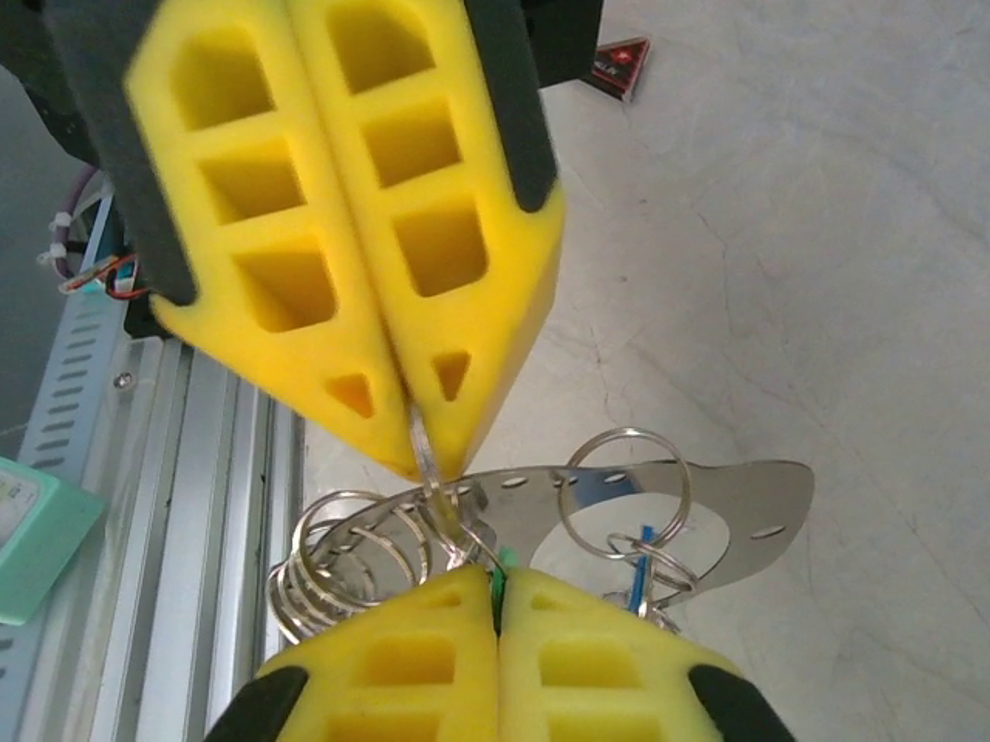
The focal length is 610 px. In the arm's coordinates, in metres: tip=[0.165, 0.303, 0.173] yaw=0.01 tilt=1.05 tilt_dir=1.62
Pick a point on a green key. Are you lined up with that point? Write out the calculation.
Green key: pixel (495, 585)
Going straight down, the gripper lands at: (532, 703)
Gap right in the image ≈ 0.001 m
Gap up in the image ≈ 0.000 m
Image right, in the arm's axes = (cos(yaw), sin(yaw)) = (cos(0.01), sin(0.01)) = (1.000, 0.010)
Image up, in the arm's axes = (-sin(yaw), cos(yaw)) = (-0.010, 1.000)
Move = gap right × image right + gap up × image up = 0.001 × (1.000, 0.010) + 0.000 × (-0.010, 1.000) = (0.001, 0.000) m
Goal = tip + move = (0.165, 0.303) + (0.001, 0.000) = (0.166, 0.303) m
Length of the move = √(0.001² + 0.000²) = 0.001 m
Lined up (within 0.02 m)? 0.001 < 0.02, so yes
